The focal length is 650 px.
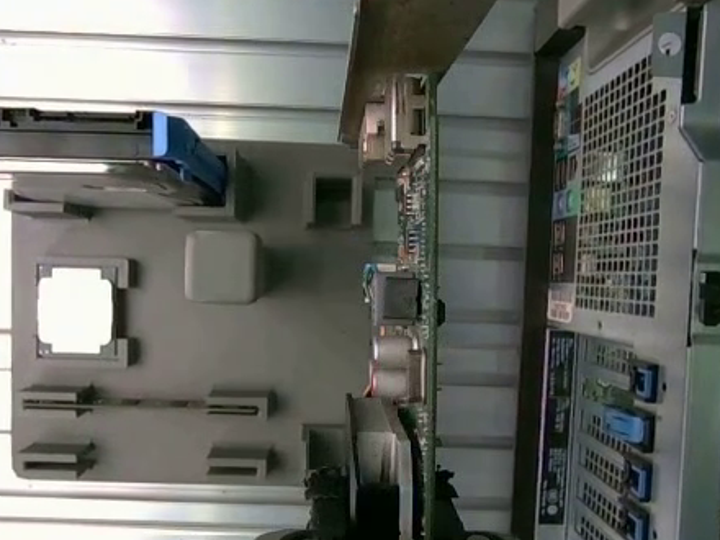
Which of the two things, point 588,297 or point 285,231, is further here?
point 285,231

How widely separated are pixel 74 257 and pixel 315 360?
0.155 metres

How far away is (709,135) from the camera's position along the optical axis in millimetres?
248

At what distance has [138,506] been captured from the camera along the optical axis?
394 mm

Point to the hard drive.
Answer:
(49, 151)

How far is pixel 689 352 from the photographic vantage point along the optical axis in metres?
0.236

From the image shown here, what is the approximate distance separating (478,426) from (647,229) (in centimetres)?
17.9

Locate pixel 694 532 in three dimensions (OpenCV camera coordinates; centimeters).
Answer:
(12.5, 9.8, 23.5)

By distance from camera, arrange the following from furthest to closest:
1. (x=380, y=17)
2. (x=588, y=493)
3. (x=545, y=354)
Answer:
(x=545, y=354), (x=588, y=493), (x=380, y=17)

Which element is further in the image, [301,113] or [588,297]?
[301,113]

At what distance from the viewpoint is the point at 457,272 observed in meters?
0.402

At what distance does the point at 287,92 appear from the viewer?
39.8 centimetres

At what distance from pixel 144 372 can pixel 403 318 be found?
287mm

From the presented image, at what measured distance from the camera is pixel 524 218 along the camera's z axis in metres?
0.402

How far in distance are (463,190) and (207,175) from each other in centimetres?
16.6

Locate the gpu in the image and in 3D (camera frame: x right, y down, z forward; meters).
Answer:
(413, 282), at (0.012, 0.003, 0.143)

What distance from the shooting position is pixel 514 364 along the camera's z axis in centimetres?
40.2

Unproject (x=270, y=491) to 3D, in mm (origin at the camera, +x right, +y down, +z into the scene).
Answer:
(-56, 140, 397)

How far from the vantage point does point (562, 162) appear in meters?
0.377

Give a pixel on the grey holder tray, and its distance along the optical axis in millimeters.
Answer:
(290, 375), 392 millimeters
